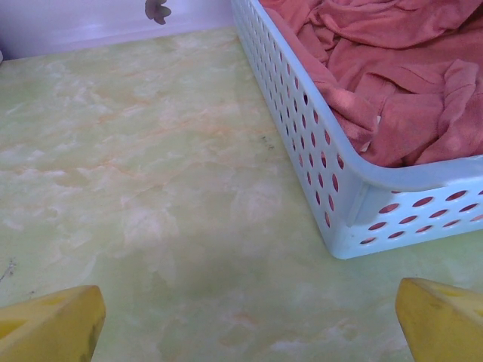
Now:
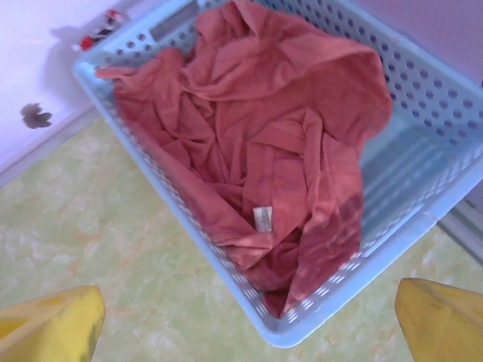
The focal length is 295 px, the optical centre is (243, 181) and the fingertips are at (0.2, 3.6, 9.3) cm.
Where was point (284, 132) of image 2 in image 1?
[417, 76]
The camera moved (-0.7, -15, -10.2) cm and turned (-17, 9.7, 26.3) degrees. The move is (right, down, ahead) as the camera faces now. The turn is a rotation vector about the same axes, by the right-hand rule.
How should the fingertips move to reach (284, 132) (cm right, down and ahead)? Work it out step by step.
Match in image 1: (417, 76)
Lens distortion: small
Corrected for the turn = (417, 76) rotated by (17, -9.7, -26.3) degrees = (293, -92)
Shift in y = -92 - 132 = -224 px
Pixels from centre = -92 - 181 = -273 px
Depth = (focal length * move down - pixels from centre * move ahead) / shift = (295 * (-15) - (-273) * (-10.2)) / (-224) = (-4425 - 2784.6) / (-224) = -7209.6 / (-224) = 32.2 cm
Right of the camera = (x - centre x) * depth / focal length = (284 - 243) * 32.2 / 295 = 4.5 cm
Down from the camera = (y - centre y) * depth / focal length = (132 - 181) * 32.2 / 295 = -5.3 cm
From the fingertips = (right, down, depth) - fingertips = (4.5, -5.3, 32.2) - (0.2, 3.6, 9.3) = (4.3, -8.9, 22.9) cm
Between the fingers? no
